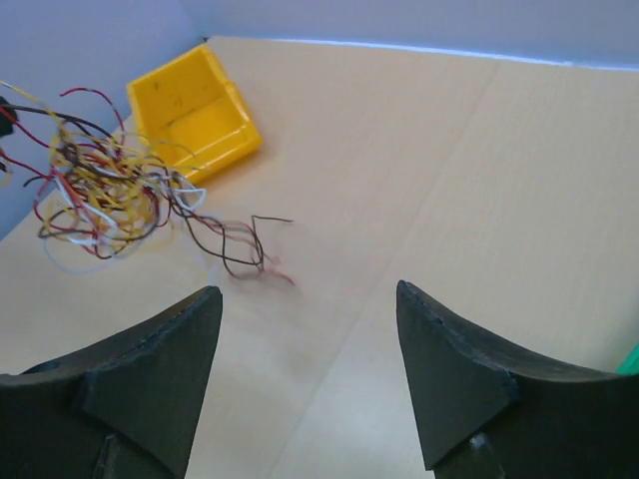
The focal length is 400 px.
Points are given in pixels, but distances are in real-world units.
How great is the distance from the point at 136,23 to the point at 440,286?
0.646 metres

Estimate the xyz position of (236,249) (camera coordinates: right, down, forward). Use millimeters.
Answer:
(-88, 8, 407)

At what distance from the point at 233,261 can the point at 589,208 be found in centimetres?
32.4

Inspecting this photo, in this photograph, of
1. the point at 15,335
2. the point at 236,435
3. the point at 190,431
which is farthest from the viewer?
the point at 15,335

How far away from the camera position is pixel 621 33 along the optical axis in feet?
1.273

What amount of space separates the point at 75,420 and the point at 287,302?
294 mm

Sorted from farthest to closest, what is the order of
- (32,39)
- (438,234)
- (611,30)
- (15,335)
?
(32,39)
(15,335)
(611,30)
(438,234)

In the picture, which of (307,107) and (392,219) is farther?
(307,107)

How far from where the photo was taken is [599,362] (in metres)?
0.260

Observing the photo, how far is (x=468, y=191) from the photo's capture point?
14.41 inches

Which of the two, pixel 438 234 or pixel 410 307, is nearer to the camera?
pixel 410 307

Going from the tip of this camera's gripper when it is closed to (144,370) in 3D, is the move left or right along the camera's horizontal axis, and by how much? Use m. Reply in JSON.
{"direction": "left", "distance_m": 0.034}

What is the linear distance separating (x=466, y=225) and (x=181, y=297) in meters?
0.281

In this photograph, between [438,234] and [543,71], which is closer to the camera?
[438,234]

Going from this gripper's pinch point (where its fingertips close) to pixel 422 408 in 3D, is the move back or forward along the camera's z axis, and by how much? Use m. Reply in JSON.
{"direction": "back", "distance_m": 0.035}

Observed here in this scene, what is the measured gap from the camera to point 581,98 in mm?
389

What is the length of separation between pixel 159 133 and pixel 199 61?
0.358 ft

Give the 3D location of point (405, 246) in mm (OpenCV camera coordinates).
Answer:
(75, 4, 352)

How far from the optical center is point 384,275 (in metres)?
0.342

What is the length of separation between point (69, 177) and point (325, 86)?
1.298 ft

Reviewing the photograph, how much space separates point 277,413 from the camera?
0.992 ft

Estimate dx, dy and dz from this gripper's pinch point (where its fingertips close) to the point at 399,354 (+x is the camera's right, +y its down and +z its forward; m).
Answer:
(0.065, 0.067, 0.152)

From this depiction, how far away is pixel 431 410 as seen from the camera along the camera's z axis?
10.4 cm

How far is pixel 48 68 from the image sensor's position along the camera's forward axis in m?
0.559

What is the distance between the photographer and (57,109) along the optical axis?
1.914 feet

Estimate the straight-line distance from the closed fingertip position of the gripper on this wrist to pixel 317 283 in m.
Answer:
0.209

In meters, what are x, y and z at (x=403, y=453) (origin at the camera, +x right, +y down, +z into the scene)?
(0.055, 0.142, 0.264)
